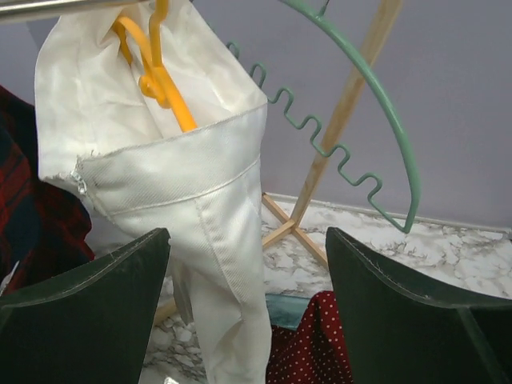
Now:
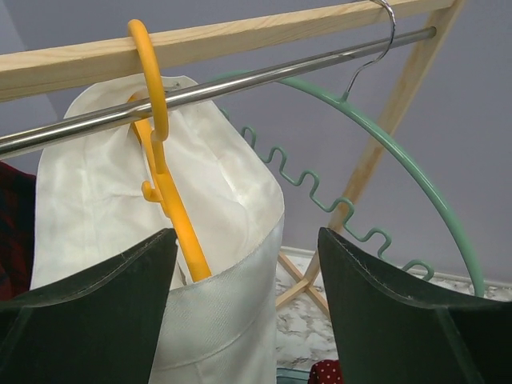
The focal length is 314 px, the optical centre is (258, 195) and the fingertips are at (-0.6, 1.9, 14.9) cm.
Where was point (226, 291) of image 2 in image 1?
[218, 141]
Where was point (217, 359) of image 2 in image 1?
[213, 196]
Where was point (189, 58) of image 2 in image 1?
out of view
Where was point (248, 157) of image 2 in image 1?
[235, 70]
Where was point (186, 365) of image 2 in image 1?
[187, 200]
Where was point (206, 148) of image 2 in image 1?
[195, 65]
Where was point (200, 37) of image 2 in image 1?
out of view
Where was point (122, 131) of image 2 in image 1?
[113, 47]
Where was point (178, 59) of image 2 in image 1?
out of view
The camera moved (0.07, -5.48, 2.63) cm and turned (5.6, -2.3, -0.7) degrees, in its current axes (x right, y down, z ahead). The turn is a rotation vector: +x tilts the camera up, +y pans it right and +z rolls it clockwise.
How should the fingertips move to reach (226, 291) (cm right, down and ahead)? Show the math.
Match in image 1: (218, 141)
Lens distortion: small
Corrected for the turn = (218, 141) rotated by (-5.6, 2.3, 0.7) degrees = (232, 172)
Shift in y = 172 - 291 = -119 px
Pixels from centre = 172 - 195 = -23 px
Depth = (focal length · move down - pixels from centre · move ahead) / shift = (314 · (-5.48) - (-23) · 2.63) / (-119) = (-1720.72 - (-60.49)) / (-119) = -1660.23 / (-119) = 14.0 cm
Right of the camera = (x - centre x) · depth / focal length = (226 - 258) · 14.0 / 314 = -1.4 cm
Down from the camera = (y - centre y) · depth / focal length = (291 - 195) · 14.0 / 314 = 4.3 cm
Offset = (right, down, depth) - fingertips = (-1.4, 4.3, 14.0) - (-0.6, 1.9, 14.9) = (-0.8, 2.4, -0.9) cm
Between the fingers? yes
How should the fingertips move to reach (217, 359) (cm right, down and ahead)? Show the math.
Match in image 1: (213, 196)
Lens distortion: small
Corrected for the turn = (213, 196) rotated by (-5.6, 2.3, 0.7) degrees = (225, 226)
Shift in y = 226 - 359 = -133 px
Pixels from centre = 226 - 195 = 31 px
Depth = (focal length · move down - pixels from centre · move ahead) / shift = (314 · (-5.48) - 31 · 2.63) / (-133) = (-1720.72 - 81.53) / (-133) = -1802.25 / (-133) = 13.6 cm
Right of the camera = (x - centre x) · depth / focal length = (217 - 258) · 13.6 / 314 = -1.8 cm
Down from the camera = (y - centre y) · depth / focal length = (359 - 195) · 13.6 / 314 = 7.1 cm
Offset = (right, down, depth) - fingertips = (-1.8, 7.1, 13.6) - (-0.6, 1.9, 14.9) = (-1.2, 5.2, -1.3) cm
Between the fingers? no
